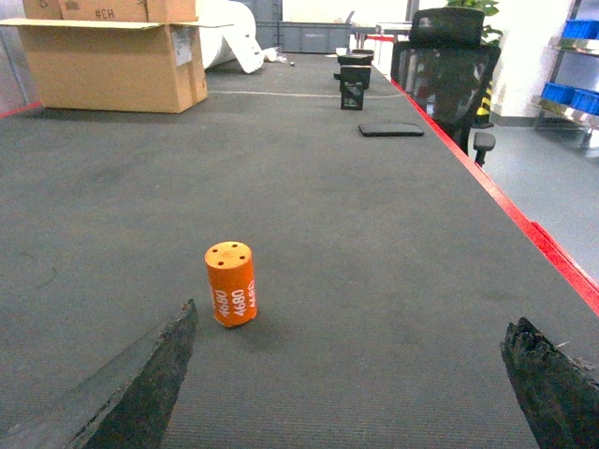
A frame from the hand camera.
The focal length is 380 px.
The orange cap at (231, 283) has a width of 1.7 inches.
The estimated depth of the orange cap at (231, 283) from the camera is 14.2 inches.
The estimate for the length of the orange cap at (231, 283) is 3.5 inches.
